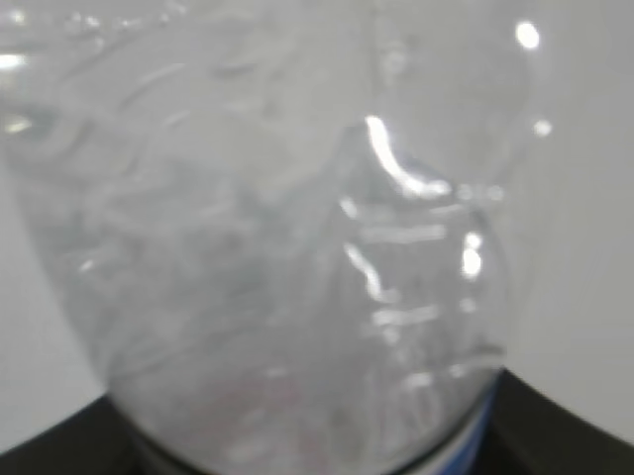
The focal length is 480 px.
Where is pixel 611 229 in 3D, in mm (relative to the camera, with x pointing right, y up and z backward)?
(157, -5, -263)

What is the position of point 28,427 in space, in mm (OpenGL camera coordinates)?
(-141, -101, -236)

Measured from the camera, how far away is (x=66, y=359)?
0.863ft

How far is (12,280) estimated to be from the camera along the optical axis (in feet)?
0.761

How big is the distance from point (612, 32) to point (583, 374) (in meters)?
0.214

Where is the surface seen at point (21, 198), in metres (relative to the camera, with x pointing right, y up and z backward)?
(-0.136, 0.009, -0.224)

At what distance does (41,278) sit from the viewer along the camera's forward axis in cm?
24.3

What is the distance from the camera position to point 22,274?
0.773ft

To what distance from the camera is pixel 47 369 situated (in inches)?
9.82

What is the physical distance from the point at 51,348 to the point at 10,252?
0.055 m

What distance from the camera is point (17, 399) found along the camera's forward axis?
231mm

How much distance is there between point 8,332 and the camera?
0.228 m

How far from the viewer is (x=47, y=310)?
0.245m

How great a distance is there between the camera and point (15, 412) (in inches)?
9.04
